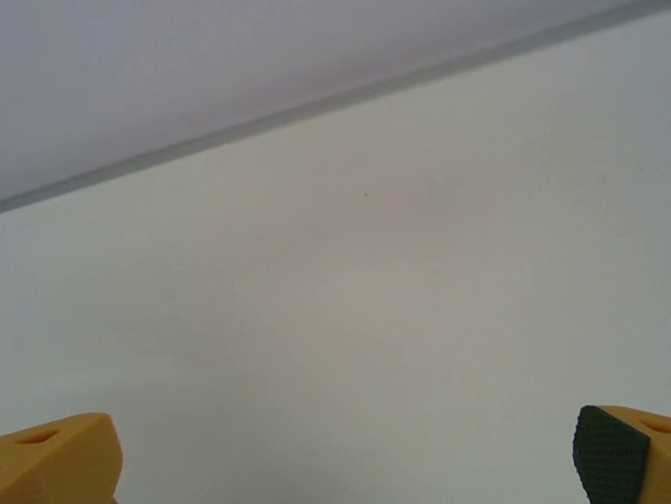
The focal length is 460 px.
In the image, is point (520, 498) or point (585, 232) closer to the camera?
point (520, 498)

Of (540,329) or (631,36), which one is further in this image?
(631,36)

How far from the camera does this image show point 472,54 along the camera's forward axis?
46.4cm

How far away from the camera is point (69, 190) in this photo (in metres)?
0.61

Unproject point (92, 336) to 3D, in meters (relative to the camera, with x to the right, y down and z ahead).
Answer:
(-0.248, 0.086, 0.472)

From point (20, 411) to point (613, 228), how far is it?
1.855ft

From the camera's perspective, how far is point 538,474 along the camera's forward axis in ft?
0.90

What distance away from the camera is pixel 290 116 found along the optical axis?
0.53 meters

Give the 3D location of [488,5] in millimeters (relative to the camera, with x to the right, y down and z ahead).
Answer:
(145, -235, 430)

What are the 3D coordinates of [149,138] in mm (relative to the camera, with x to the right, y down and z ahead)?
(-233, -142, 580)

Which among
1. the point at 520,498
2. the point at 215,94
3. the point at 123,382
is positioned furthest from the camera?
the point at 215,94

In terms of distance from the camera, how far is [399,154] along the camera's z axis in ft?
1.41

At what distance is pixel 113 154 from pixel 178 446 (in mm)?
398

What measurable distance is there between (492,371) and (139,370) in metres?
0.32

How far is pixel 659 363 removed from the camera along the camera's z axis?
0.28m

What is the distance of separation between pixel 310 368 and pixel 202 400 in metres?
0.10

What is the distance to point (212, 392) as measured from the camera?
39.0 cm

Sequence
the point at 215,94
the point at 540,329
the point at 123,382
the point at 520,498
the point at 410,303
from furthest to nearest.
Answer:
the point at 215,94 → the point at 123,382 → the point at 410,303 → the point at 540,329 → the point at 520,498

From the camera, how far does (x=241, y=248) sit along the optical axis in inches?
17.75

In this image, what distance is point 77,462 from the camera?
86 millimetres

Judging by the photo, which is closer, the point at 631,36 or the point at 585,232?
the point at 585,232

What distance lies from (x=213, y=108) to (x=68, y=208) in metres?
0.23

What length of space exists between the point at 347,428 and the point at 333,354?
0.190ft
